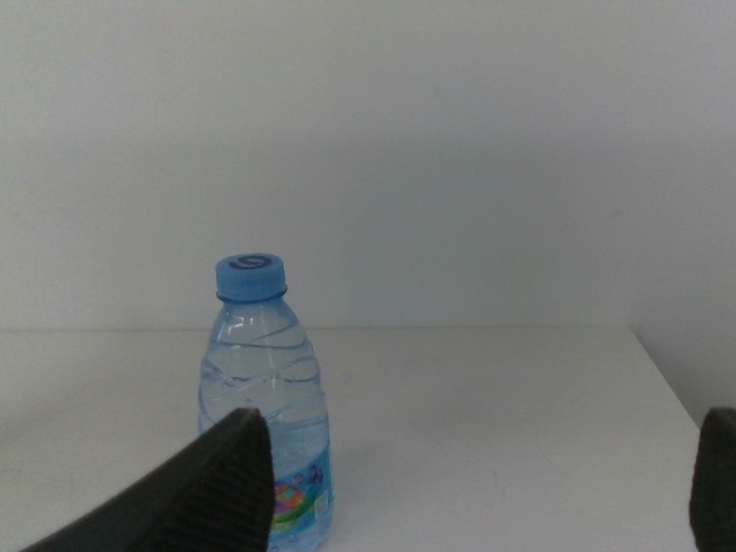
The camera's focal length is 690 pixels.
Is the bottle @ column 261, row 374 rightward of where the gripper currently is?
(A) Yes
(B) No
B
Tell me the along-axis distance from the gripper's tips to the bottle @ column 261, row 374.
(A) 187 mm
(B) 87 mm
A
